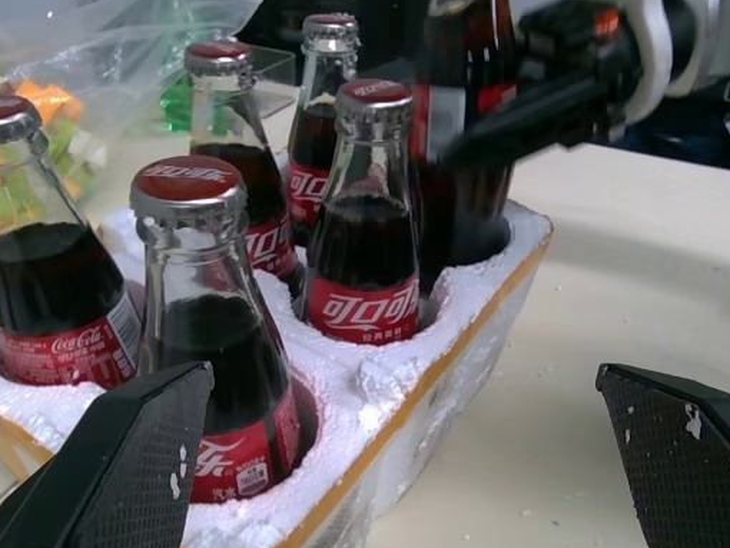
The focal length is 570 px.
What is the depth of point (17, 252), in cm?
18.4
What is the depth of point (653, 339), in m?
0.38
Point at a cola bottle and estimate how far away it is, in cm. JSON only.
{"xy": [362, 253], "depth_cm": 21.4}
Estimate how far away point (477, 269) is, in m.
0.26
